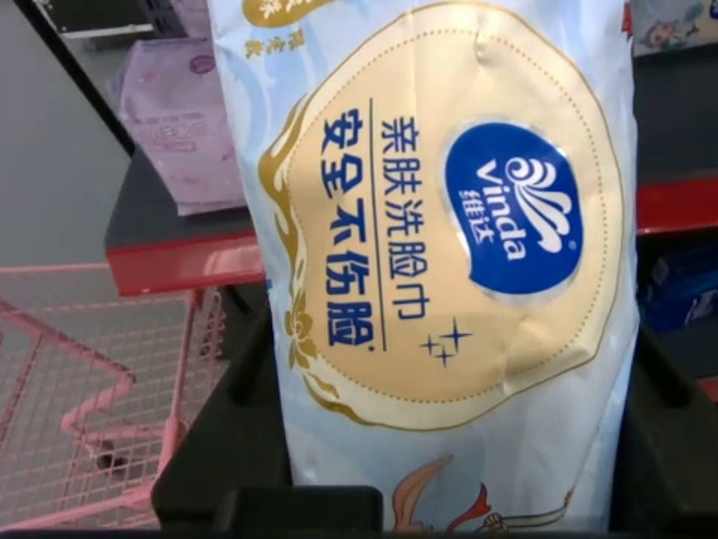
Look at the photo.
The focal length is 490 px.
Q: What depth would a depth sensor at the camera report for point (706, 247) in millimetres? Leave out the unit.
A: 619
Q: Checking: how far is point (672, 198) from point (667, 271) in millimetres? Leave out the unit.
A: 310
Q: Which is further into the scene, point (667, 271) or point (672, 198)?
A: point (667, 271)
